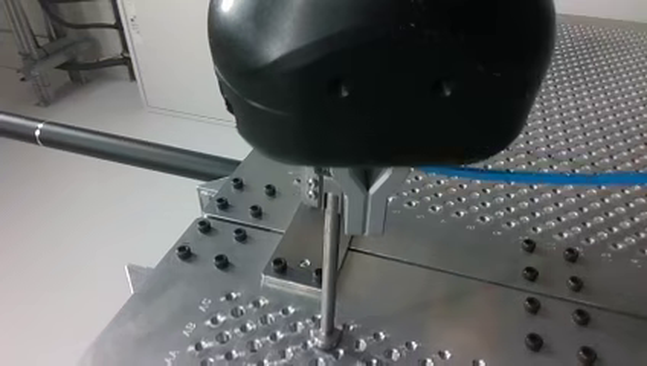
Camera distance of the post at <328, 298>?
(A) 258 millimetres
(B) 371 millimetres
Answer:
A
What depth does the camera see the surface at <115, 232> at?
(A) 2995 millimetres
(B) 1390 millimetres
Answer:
B
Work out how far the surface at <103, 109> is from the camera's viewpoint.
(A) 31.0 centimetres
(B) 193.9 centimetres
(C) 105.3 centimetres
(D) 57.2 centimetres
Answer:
B
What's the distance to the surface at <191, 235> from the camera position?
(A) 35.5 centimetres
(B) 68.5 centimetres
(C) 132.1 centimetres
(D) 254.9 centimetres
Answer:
A
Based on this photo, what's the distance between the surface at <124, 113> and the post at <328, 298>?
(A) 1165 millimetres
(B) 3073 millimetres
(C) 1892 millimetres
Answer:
C
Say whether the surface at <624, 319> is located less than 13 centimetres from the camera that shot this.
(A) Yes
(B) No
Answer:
B
